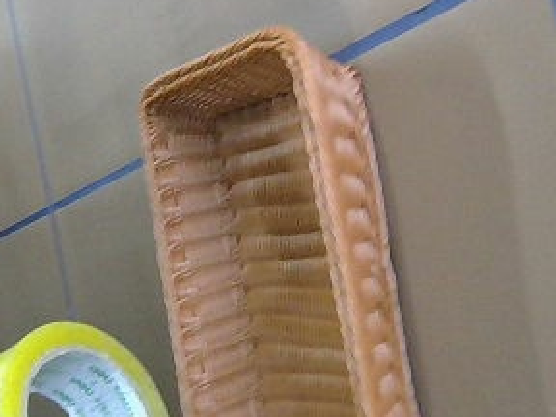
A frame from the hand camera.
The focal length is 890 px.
How long would a straight line from the spot at pixel (298, 404) to the spot at pixel (531, 130) be, in centimetres? A rough figure will do. 32cm
Depth to the spot at pixel (531, 130), please. I need it in centimetres. A rough figure will do. 50cm
Determine the distance from the spot at pixel (547, 400) to the spot at pixel (464, 157). I need it in centimetres. A rough figure will do. 15cm
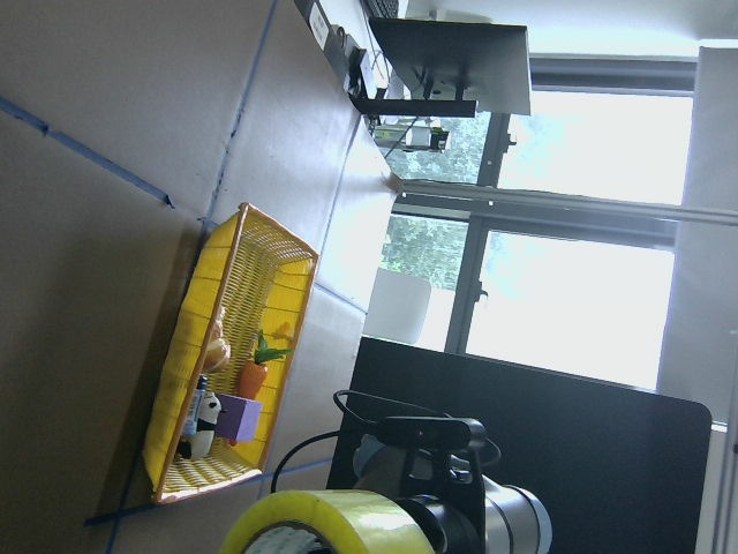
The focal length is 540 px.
How long would a straight line from the spot at pixel (241, 35) to the spot at pixel (147, 406) be, in centimetres? A rough figure will do. 54cm
Depth to the spot at pixel (167, 150), please. I need it in centimetres. A rough figure will do. 67cm
Determine the distance from the spot at pixel (164, 264) to the spot at pixel (148, 172). I need it in centimetres. A rough figure will do. 12cm
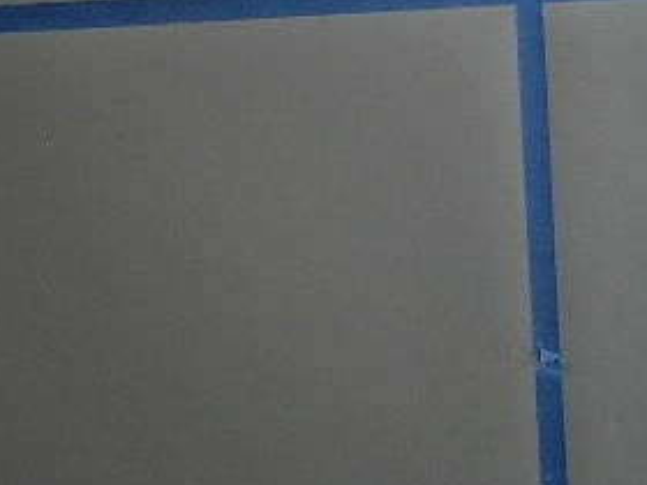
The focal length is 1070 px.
How long would a straight line from the spot at pixel (336, 255) to the spot at pixel (204, 125) be, in centimetres? A rough figure will do. 7cm
Depth to the spot at pixel (192, 234), please. I need it in centimetres. A rough figure will do. 40cm
Determine the distance from the spot at pixel (102, 243) to the spot at pixel (31, 368). I need it in centimetres. A rough figure will do. 5cm
